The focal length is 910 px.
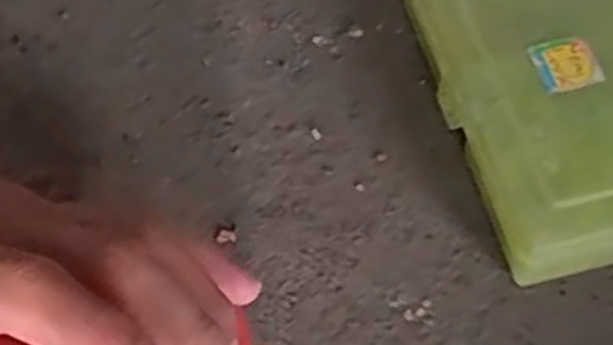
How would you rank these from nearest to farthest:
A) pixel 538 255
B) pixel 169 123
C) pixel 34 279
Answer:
pixel 34 279 → pixel 538 255 → pixel 169 123

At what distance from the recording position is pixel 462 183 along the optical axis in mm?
406

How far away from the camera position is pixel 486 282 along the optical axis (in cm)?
38.3

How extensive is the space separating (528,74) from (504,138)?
1.37 inches

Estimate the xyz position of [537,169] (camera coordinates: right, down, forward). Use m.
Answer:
(0.091, -0.001, 0.357)

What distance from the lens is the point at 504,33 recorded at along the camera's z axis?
0.39 meters

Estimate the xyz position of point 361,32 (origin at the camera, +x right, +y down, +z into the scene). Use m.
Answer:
(0.028, -0.071, 0.454)

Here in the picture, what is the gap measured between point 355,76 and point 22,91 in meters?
0.16

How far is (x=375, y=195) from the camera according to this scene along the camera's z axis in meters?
0.40

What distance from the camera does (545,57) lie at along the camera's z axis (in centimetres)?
38.3

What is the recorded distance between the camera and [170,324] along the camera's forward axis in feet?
0.72

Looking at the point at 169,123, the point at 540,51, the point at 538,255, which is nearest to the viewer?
the point at 538,255

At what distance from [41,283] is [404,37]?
11.23 inches

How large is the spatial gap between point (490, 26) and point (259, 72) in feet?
0.37

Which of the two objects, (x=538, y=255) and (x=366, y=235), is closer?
(x=538, y=255)

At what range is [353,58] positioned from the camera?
44.7 centimetres

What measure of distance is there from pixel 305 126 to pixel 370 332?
103 mm

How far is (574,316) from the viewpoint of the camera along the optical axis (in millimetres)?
374

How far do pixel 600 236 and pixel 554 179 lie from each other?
28 millimetres

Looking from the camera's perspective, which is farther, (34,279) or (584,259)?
(584,259)

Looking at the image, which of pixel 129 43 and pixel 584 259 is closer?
pixel 584 259

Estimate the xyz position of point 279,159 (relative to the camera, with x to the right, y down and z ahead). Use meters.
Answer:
(-0.012, -0.006, 0.415)

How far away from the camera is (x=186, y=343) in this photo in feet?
0.72
